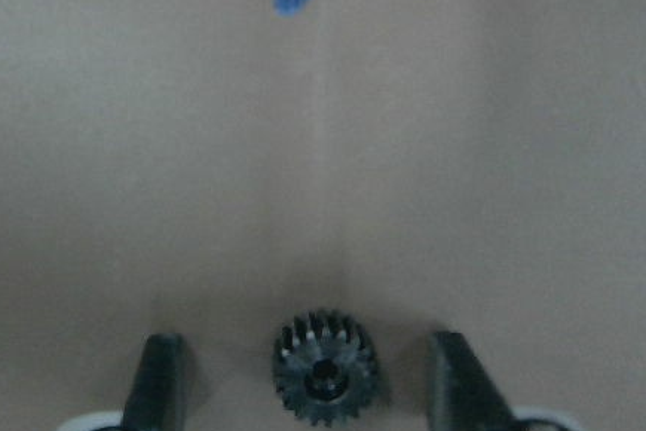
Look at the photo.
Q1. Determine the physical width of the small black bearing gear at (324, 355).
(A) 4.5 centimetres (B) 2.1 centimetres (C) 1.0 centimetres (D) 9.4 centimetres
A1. B

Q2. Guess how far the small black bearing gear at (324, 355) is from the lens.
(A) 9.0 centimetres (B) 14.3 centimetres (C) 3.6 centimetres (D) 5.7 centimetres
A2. B

